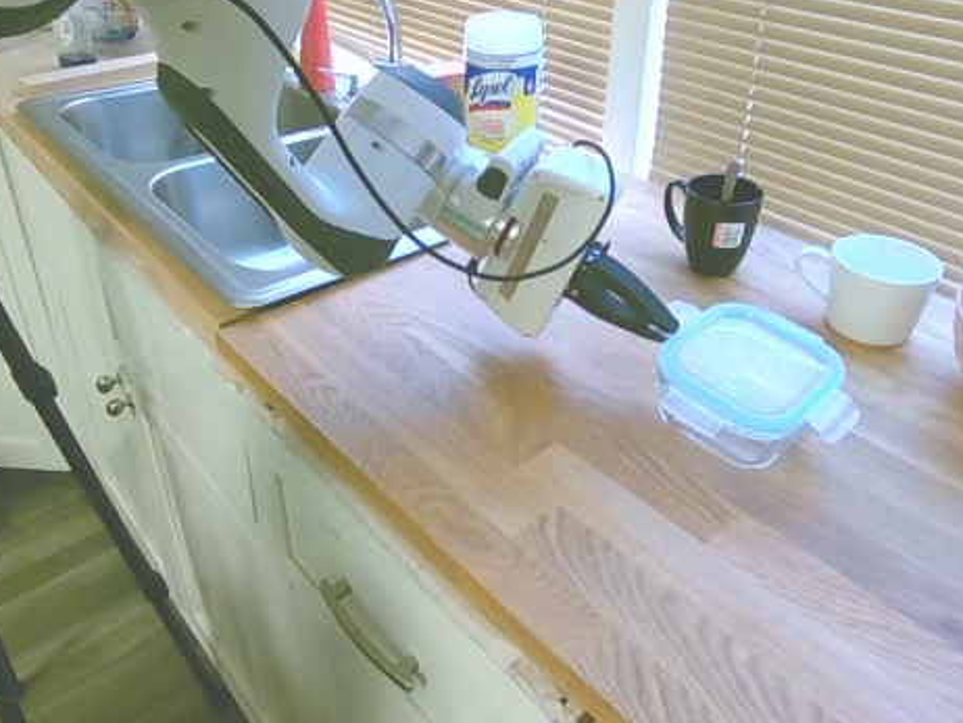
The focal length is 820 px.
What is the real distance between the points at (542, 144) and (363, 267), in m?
0.186
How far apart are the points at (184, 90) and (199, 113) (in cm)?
1.6
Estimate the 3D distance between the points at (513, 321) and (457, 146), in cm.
20.1
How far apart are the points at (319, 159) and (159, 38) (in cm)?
17.8
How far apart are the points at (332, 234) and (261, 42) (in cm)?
17.1
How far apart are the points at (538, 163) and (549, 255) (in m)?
0.090
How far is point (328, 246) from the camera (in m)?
0.625
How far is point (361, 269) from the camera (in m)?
0.652
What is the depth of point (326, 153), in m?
0.644
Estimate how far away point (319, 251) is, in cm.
63.0
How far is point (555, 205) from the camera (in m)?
0.683
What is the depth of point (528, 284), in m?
0.751
